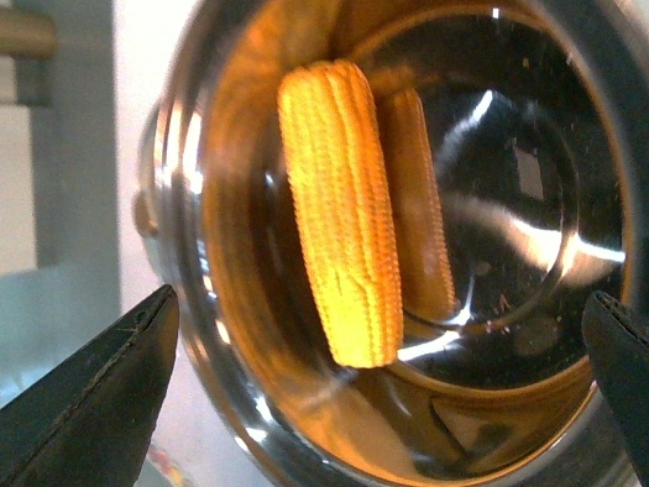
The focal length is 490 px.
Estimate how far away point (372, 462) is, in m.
0.205
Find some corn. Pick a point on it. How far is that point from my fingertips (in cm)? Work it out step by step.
Where the fingertips would meet: pixel (378, 306), depth ≈ 10.0 cm
Corn: pixel (324, 100), depth ≈ 23.1 cm
Forward = object depth − fingertip depth = 23.1 − 10.0 = 13.1 cm
Right of the fingertips ≈ -1.5 cm
Down from the fingertips ≈ -6.7 cm
Straight-line distance = √(forward² + right² + down²) = √(13.1² + (-1.5)² + (-6.7)²) = 14.8 cm
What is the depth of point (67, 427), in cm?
6.6
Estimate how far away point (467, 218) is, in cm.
25.9
